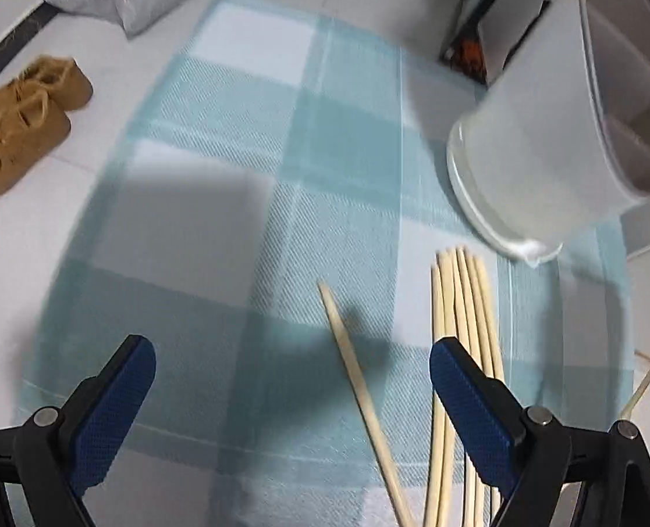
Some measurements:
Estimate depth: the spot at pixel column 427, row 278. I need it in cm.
19.1 cm

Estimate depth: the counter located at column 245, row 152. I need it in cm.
17.7 cm

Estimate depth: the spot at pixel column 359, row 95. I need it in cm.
21.9 cm

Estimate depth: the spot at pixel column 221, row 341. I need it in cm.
14.7 cm

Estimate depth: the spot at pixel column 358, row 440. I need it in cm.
15.2 cm

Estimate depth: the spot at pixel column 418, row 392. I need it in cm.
16.9 cm

